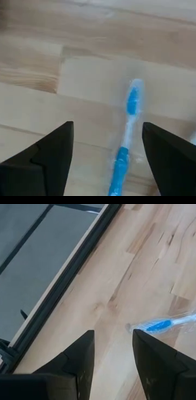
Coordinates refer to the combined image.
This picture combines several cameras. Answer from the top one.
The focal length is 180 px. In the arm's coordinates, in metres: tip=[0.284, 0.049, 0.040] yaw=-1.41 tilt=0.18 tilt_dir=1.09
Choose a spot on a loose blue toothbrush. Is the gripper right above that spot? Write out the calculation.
Loose blue toothbrush: pixel (126, 136)
Spot straight below the gripper: (111, 105)
Error right in the image ≈ 0.015 m
Error up in the image ≈ -0.031 m
Image right, in the arm's axes = (cos(yaw), sin(yaw)) = (cos(-1.41), sin(-1.41)) = (0.160, -0.987)
Image up, in the arm's axes = (-sin(yaw), cos(yaw)) = (0.987, 0.160)
Move = error right · image right + error up · image up = 0.015 · (0.160, -0.987) + (-0.031) · (0.987, 0.160) = (-0.028, -0.020) m
Target = tip + move = (0.284, 0.049) + (-0.028, -0.020) = (0.256, 0.029) m
Length of the move = √((-0.028)² + (-0.020)²) = 0.034 m
Lined up (within 0.02 m)? 0.034 ≥ 0.02, so no
